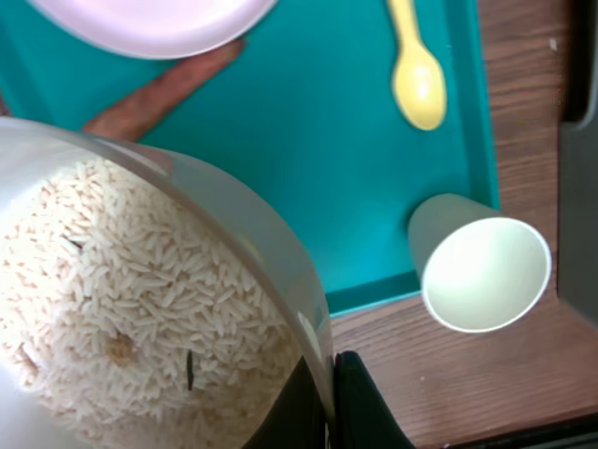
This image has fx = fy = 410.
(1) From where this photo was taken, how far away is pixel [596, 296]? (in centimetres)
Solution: 28.5cm
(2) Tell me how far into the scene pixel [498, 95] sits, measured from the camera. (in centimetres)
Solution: 27.7cm
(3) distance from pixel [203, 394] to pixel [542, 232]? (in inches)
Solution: 11.9in
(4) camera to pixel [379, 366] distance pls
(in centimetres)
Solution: 36.4cm
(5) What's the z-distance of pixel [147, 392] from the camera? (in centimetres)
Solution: 12.1cm
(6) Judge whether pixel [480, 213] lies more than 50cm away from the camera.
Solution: no
